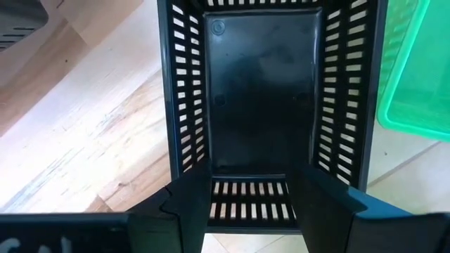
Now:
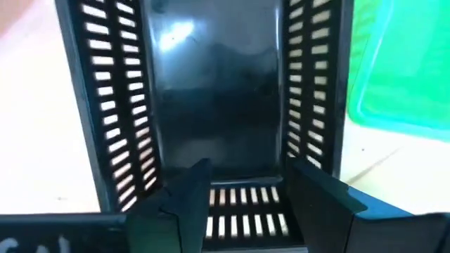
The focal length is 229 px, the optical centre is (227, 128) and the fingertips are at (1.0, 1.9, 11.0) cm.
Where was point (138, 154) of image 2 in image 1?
[196, 148]
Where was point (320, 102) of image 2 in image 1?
[353, 110]
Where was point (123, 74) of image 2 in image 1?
[191, 83]
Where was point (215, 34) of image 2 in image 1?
[261, 50]
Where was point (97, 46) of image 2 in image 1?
[179, 61]
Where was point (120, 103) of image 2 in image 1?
[188, 106]
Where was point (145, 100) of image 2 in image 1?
[202, 103]
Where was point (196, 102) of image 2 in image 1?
[242, 106]
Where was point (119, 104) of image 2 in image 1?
[188, 106]
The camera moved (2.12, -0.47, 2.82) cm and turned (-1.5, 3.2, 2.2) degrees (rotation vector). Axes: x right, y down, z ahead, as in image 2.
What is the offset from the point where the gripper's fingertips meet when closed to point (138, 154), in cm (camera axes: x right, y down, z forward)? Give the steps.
In image 1: (196, 148)
Lens distortion: small
Corrected for the turn = (196, 148) rotated by (1.5, -3.2, -2.2) degrees = (184, 144)
Disparity in x = 184 - 138 = 46 px
Pixels from centre = 184 - 227 = -43 px
Depth = (focal length · move right - pixels from centre · move ahead) / disparity = (229 · 2.12 - (-43) · 2.82) / 46 = (485.48 - (-121.26)) / 46 = 606.74 / 46 = 13.2 cm
Right of the camera = (x - centre x) · depth / focal length = (138 - 227) · 13.2 / 229 = -5.1 cm
Down from the camera = (y - centre y) · depth / focal length = (154 - 128) · 13.2 / 229 = 1.5 cm
Offset = (right, down, depth) - fingertips = (-5.1, 1.5, 13.2) - (1.0, 1.9, 11.0) = (-6.1, -0.4, 2.2) cm
Between the fingers? no
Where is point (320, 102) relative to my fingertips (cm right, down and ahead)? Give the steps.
In image 1: (353, 110)
Lens distortion: small
Corrected for the turn = (353, 110) rotated by (1.5, -3.2, -2.2) degrees = (336, 100)
Disparity in x = 336 - 320 = 16 px
Pixels from centre = 336 - 227 = 109 px
Depth = (focal length · move right - pixels from centre · move ahead) / disparity = (229 · 2.12 - 109 · 2.82) / 16 = (485.48 - 307.38) / 16 = 178.1 / 16 = 11.1 cm
Right of the camera = (x - centre x) · depth / focal length = (320 - 227) · 11.1 / 229 = 4.5 cm
Down from the camera = (y - centre y) · depth / focal length = (102 - 128) · 11.1 / 229 = -1.3 cm
Offset = (right, down, depth) - fingertips = (4.5, -1.3, 11.1) - (1.0, 1.9, 11.0) = (3.5, -3.2, 0.1) cm
Between the fingers? no
